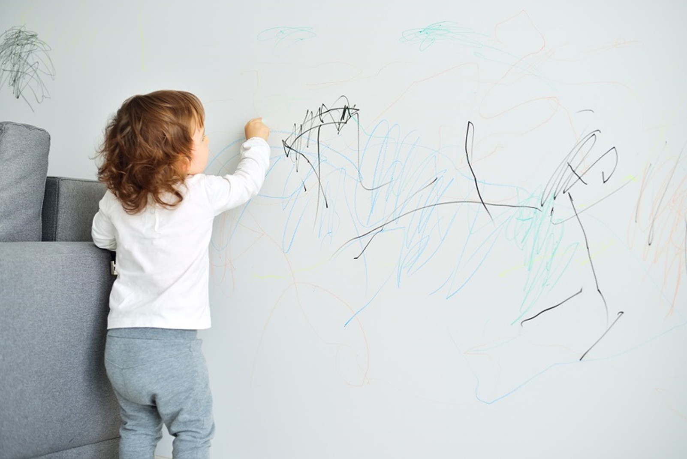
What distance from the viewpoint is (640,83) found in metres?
1.22

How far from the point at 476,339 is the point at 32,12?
1.74 m

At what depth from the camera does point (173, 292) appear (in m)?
1.31

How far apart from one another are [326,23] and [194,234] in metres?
0.60

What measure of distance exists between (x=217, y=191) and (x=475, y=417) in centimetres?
75

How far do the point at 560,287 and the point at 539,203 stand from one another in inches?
7.0

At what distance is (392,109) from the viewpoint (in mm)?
1406

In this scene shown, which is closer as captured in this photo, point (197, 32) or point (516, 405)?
point (516, 405)

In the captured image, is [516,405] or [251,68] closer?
[516,405]

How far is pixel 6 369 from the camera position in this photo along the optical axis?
1.21 m

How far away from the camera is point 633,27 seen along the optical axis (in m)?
1.23

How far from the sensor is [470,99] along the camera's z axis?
1336mm

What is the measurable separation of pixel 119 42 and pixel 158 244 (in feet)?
2.55

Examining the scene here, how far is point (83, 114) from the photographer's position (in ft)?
6.07

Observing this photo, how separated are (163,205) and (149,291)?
0.63ft

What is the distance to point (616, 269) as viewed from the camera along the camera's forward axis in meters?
1.24

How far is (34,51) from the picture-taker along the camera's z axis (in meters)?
1.97

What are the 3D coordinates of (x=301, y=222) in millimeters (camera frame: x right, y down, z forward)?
(-103, -17, 1497)

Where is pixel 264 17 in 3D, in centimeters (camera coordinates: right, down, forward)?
(-20, -54, 155)

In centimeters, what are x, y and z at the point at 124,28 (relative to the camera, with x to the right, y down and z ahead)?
(-63, -58, 176)

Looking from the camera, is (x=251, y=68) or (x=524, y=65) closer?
(x=524, y=65)
